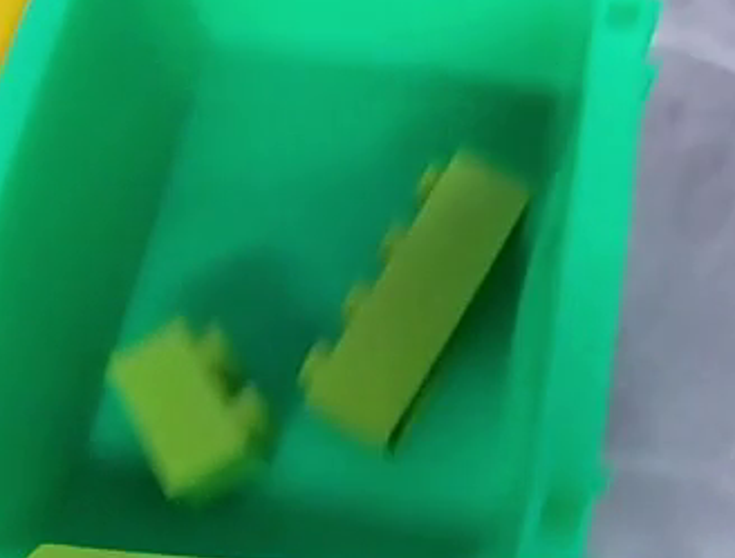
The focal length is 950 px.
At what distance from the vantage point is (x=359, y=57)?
9.72 inches

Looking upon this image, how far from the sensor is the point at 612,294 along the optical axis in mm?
149

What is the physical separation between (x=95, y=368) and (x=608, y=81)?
0.135m

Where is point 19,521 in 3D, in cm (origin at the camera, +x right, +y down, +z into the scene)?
(-7.5, 5.4, 19.1)

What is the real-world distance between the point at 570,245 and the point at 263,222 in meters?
0.104

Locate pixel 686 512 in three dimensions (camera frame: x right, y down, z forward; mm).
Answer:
(76, 56, 210)

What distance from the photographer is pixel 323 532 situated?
0.703ft

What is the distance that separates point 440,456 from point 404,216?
0.060 meters

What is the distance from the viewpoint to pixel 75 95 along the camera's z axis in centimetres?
18.5

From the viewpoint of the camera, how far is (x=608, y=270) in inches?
5.91

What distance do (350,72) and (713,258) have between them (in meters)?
0.107

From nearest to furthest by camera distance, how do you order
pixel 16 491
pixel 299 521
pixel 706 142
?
pixel 16 491 → pixel 299 521 → pixel 706 142

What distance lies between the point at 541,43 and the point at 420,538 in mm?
120

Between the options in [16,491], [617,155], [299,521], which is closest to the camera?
[617,155]

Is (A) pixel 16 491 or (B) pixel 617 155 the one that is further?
(A) pixel 16 491

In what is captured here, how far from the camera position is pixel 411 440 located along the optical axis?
21.9 centimetres

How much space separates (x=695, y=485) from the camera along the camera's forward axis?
0.212 meters

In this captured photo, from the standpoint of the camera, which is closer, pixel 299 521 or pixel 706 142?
pixel 299 521

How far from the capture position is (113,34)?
0.197m

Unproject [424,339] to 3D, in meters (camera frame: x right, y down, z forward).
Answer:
(0.012, 0.012, 0.193)

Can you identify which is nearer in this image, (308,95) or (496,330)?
(496,330)

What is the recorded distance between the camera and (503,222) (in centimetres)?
20.0

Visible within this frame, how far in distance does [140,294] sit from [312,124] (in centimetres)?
6.3
